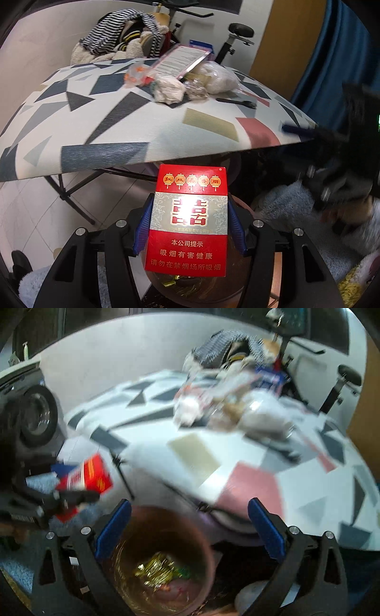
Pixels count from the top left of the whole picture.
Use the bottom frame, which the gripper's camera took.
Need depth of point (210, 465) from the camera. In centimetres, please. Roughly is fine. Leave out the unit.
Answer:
18
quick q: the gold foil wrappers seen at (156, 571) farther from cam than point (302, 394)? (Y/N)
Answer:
N
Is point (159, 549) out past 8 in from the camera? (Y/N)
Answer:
Y
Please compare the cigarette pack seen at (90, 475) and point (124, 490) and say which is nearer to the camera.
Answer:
cigarette pack seen at (90, 475)
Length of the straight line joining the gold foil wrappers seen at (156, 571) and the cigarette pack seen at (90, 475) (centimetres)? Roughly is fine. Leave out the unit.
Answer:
43
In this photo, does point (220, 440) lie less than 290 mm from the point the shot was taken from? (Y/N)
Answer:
Y
